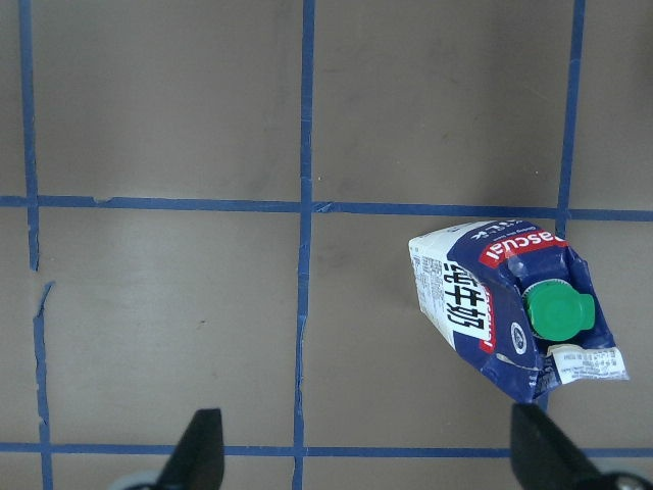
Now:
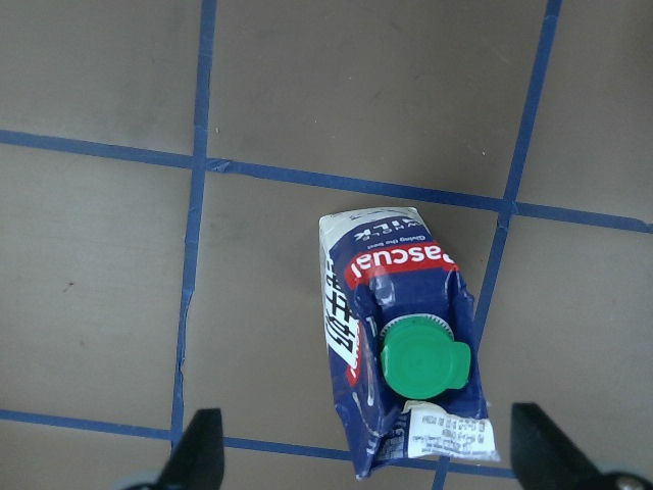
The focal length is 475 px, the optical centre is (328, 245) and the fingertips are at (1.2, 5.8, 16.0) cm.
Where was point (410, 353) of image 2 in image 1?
[550, 307]
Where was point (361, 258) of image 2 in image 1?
[494, 247]
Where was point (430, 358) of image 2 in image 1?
[564, 309]
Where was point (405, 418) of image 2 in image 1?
[550, 359]
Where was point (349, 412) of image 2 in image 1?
[496, 369]
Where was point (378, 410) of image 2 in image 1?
[533, 352]
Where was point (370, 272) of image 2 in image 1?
[505, 254]
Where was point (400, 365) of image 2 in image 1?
[544, 318]
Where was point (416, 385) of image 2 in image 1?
[558, 330]
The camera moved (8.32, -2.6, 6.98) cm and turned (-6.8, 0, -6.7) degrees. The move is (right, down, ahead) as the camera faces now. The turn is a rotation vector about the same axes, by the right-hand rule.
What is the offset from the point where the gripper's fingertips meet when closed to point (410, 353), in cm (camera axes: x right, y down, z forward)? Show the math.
In image 1: (550, 307)
Lens distortion: small
With the camera's turn undone = (550, 307) rotated by (6.8, 0, 6.7) degrees = (542, 276)
Shift in x = 542 − 410 = 132 px
Pixels from centre = 542 − 328 = 214 px
Depth = (focal length × move right − pixels from centre × move ahead) ÷ shift = (475 × 8.32 − 214 × 6.98) ÷ 132 = (3952 − 1493.72) ÷ 132 = 2458.28 ÷ 132 = 18.6 cm
Right of the camera = (x − centre x) × depth ÷ focal length = (410 − 328) × 18.6 ÷ 475 = 3.2 cm
Down from the camera = (y − centre y) × depth ÷ focal length = (353 − 245) × 18.6 ÷ 475 = 4.2 cm
Offset = (right, down, depth) − fingertips = (3.2, 4.2, 18.6) − (1.2, 5.8, 16.0) = (2.0, -1.6, 2.6) cm
Between the fingers? no
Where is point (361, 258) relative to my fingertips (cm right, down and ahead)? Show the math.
In image 1: (494, 247)
Lens distortion: small
With the camera's turn undone = (494, 247) rotated by (6.8, 0, 6.7) degrees = (497, 210)
Shift in x = 497 − 361 = 136 px
Pixels from centre = 497 − 328 = 169 px
Depth = (focal length × move right − pixels from centre × move ahead) ÷ shift = (475 × 8.32 − 169 × 6.98) ÷ 136 = (3952 − 1179.62) ÷ 136 = 2772.38 ÷ 136 = 20.4 cm
Right of the camera = (x − centre x) × depth ÷ focal length = (361 − 328) × 20.4 ÷ 475 = 1.4 cm
Down from the camera = (y − centre y) × depth ÷ focal length = (258 − 245) × 20.4 ÷ 475 = 0.6 cm
Offset = (right, down, depth) − fingertips = (1.4, 0.6, 20.4) − (1.2, 5.8, 16.0) = (0.2, -5.2, 4.4) cm
Between the fingers? no
